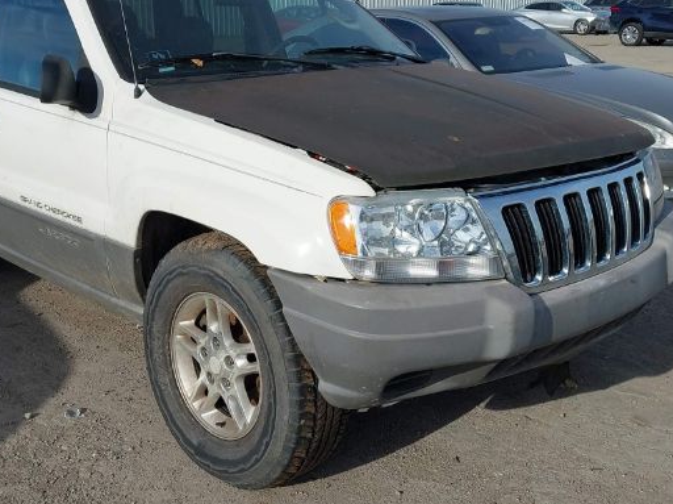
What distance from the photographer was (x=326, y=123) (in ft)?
10.4

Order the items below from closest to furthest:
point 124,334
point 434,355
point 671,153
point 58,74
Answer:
point 434,355 → point 58,74 → point 124,334 → point 671,153

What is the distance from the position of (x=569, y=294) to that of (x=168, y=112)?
1579 mm

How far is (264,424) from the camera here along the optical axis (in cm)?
315

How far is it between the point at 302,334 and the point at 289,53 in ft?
5.67

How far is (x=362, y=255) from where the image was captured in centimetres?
283

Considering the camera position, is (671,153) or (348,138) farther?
(671,153)

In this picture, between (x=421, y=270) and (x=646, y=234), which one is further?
(x=646, y=234)

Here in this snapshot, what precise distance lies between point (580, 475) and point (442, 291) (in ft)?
3.58

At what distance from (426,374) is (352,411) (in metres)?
0.40

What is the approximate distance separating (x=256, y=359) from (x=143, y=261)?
736mm

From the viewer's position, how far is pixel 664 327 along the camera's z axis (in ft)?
15.8

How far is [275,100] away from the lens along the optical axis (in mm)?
3397

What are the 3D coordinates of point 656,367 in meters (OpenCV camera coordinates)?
(1.51, 0.54, 4.37)

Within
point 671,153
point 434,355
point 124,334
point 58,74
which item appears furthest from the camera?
point 671,153

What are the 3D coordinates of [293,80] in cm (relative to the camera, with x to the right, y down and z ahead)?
(-18, -70, 370)

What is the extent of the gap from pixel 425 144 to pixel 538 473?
134 centimetres

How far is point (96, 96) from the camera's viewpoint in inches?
142

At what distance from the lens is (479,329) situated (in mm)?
2851

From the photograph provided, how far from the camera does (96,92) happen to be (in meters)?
3.60

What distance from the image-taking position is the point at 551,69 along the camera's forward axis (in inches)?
316

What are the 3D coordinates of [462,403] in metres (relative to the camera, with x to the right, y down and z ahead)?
(0.55, 0.66, 4.03)

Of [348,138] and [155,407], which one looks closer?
[348,138]
